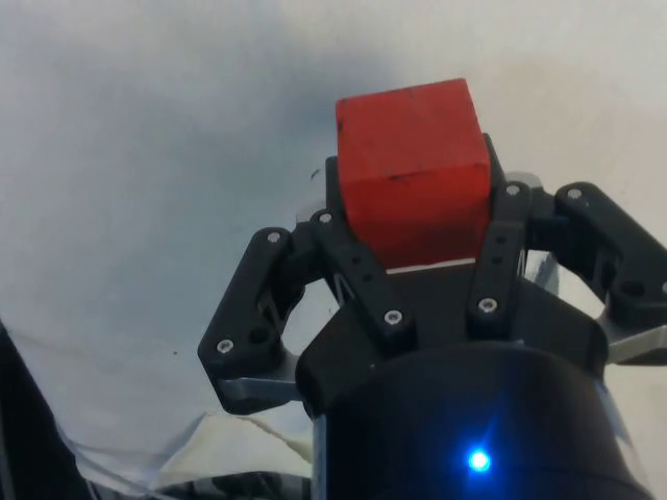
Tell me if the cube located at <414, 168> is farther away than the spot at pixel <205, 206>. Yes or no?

No

